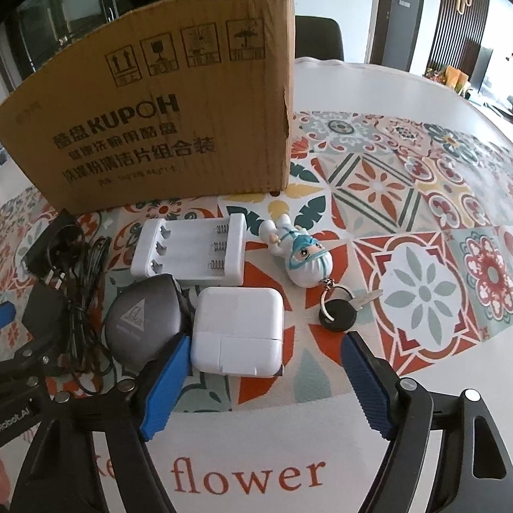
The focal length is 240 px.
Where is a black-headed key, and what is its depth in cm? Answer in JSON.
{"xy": [344, 310], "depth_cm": 13.6}
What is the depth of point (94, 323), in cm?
14.3
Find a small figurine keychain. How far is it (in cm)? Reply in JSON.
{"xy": [307, 259], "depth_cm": 13.0}
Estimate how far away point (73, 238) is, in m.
0.174
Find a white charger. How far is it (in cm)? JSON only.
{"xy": [239, 323], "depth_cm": 11.3}
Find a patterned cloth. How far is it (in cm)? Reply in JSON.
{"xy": [443, 219], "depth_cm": 17.3}
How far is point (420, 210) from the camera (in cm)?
17.7
